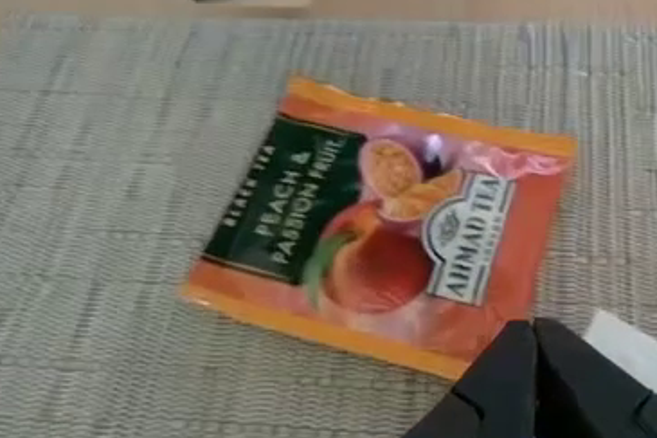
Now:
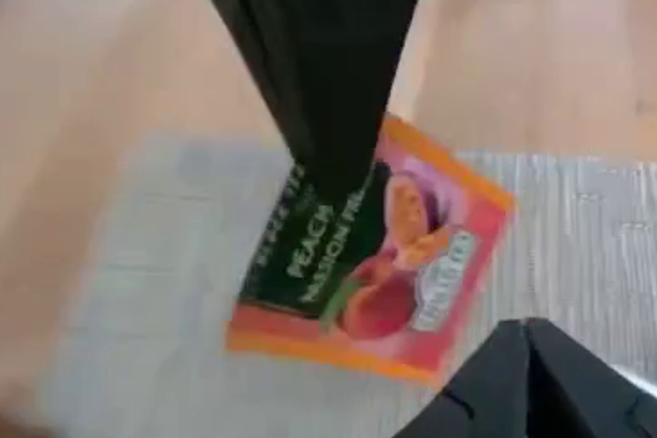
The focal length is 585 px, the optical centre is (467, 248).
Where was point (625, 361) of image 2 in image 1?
[655, 306]
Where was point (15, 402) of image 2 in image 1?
out of view
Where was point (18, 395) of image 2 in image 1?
out of view
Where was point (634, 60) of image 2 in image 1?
out of view
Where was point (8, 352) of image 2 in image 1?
out of view
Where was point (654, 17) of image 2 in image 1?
out of view
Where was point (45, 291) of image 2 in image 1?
out of view
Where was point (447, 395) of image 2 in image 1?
on the gripper
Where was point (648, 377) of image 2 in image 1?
out of view
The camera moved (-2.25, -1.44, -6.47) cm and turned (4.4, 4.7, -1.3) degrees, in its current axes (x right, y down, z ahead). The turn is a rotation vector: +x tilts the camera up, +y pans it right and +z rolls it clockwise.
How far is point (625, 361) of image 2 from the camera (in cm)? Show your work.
Same point in image 1: (655, 306)
Lens distortion: small
Corrected for the turn = (655, 306) rotated by (-4.4, -4.7, 1.3) degrees = (603, 354)
Parallax in x = 603 - 625 = -22 px
Pixels from centre = 603 - 467 = 136 px
Depth = (focal length · move right - pixels from centre · move ahead) / parallax = (585 · (-2.25) - 136 · (-6.47)) / (-22) = (-1316.25 - (-879.92)) / (-22) = -436.33 / (-22) = 19.8 cm
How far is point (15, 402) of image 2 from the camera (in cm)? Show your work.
Same point in image 1: out of view, so can't triangulate
Depth by eye ≈ 18.7 cm
